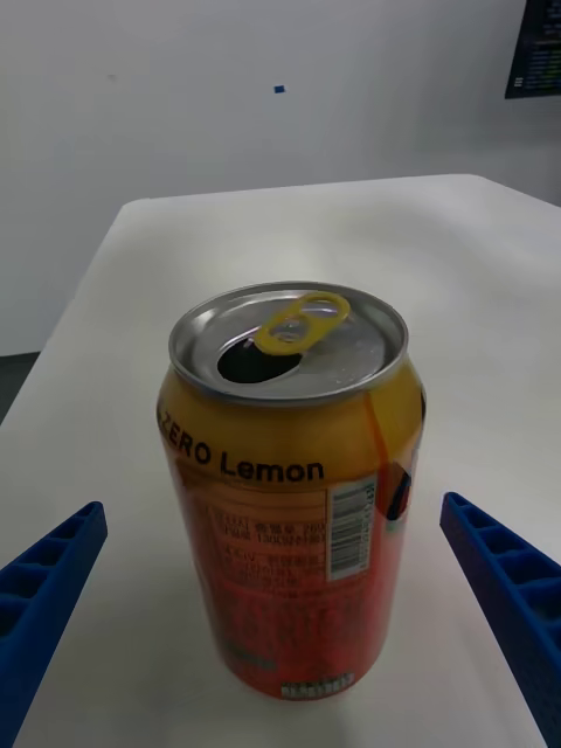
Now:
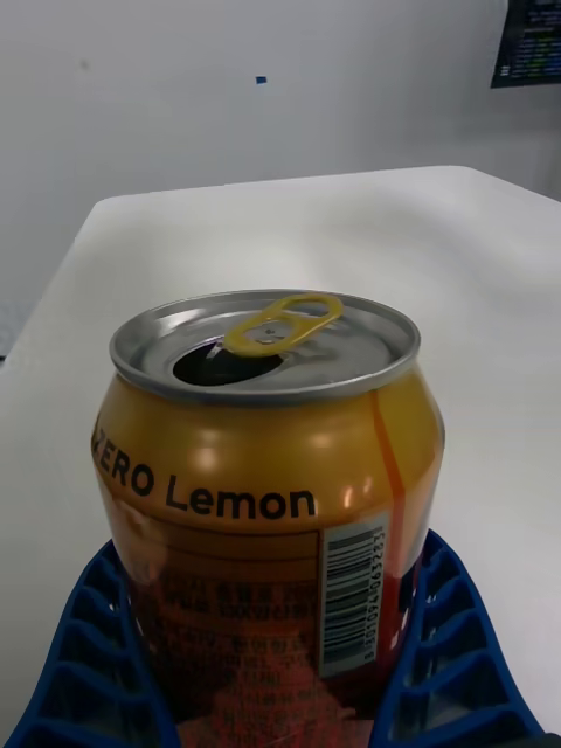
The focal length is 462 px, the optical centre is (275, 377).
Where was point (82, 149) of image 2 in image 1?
[105, 154]
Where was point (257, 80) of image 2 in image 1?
[276, 90]
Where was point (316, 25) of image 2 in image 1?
[334, 36]
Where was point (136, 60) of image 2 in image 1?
[159, 70]
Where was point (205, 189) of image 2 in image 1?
[226, 194]
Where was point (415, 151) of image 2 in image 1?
[429, 159]
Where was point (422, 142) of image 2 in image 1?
[436, 150]
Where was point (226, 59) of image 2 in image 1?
[246, 69]
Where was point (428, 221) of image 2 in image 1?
[439, 225]
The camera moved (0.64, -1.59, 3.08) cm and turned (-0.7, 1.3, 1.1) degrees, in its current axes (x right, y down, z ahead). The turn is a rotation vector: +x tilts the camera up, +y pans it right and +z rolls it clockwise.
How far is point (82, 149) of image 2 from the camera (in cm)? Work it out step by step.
Same point in image 1: (105, 154)
Lens distortion: small
With the camera's turn undone = (105, 154) rotated by (0.7, -1.3, -1.1) degrees = (88, 148)
Shift in x = 88 − 82 = 6 px, too small to triangulate
Depth by eye ≈ 142.6 cm
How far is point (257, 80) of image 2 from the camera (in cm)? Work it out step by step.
Same point in image 1: (276, 90)
Lens distortion: too large to triangulate
Depth by eye ≈ 139.8 cm
